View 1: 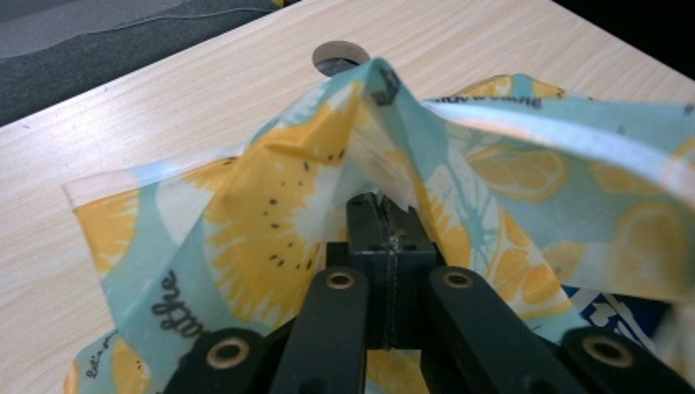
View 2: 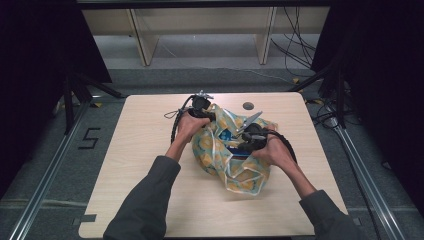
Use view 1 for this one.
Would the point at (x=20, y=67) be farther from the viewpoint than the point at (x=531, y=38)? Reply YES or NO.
YES.

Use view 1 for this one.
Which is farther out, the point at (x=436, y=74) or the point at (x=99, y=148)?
The point at (x=436, y=74).

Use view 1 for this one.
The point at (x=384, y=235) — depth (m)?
Approx. 0.088 meters.

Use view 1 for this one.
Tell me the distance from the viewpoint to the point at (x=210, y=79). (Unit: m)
Approx. 0.275 meters.

